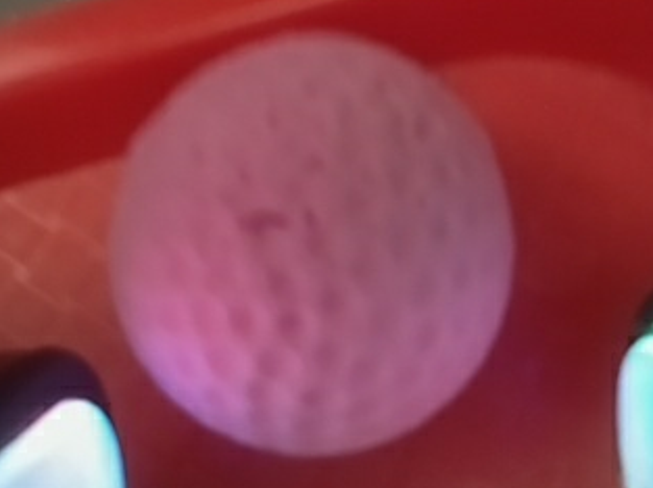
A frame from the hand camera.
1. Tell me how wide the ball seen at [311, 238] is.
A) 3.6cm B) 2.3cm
A)
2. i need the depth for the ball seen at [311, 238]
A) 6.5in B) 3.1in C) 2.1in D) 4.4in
C)
